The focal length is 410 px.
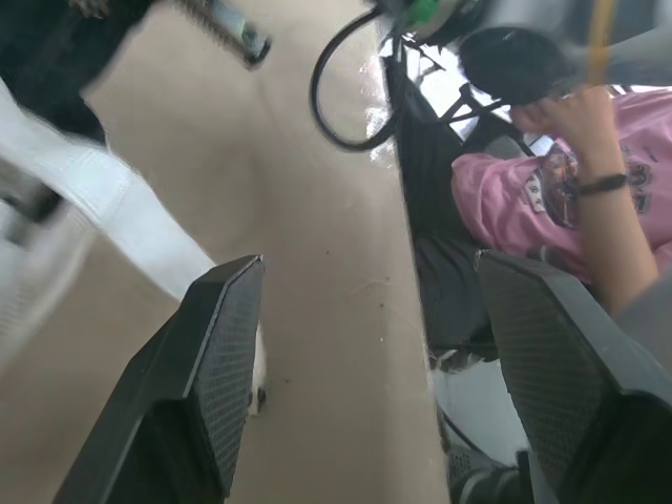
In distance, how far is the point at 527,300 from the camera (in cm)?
7.9

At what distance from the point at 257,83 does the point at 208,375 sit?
0.809 feet

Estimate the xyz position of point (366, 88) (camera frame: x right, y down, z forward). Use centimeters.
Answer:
(2.4, -13.7, 35.2)

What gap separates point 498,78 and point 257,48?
129mm

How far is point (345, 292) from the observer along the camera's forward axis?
0.665ft

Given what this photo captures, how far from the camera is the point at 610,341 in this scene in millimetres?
63

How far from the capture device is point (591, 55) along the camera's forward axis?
0.205m

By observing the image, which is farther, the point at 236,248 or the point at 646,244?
the point at 646,244

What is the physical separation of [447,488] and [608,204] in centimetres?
54.0

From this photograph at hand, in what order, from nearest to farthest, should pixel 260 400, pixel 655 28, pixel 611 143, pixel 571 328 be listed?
pixel 571 328, pixel 260 400, pixel 655 28, pixel 611 143

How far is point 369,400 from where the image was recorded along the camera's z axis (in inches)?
6.75

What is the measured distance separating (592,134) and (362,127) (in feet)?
1.326

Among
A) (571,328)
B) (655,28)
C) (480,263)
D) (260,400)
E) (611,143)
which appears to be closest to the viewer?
(571,328)

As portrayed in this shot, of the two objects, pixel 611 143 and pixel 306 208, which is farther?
pixel 611 143

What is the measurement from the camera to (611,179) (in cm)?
55.8

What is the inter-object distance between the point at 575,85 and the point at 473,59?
0.188 ft

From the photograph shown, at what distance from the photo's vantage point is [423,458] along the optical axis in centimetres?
16.9

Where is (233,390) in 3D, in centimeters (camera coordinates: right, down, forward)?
(-1.9, 2.5, 7.4)

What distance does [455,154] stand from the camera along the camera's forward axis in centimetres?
88.8

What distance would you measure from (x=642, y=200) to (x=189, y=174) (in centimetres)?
71.5

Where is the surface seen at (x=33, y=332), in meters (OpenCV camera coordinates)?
(-0.089, 0.024, 0.118)

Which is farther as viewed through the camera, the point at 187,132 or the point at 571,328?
the point at 187,132

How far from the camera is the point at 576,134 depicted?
55.3cm
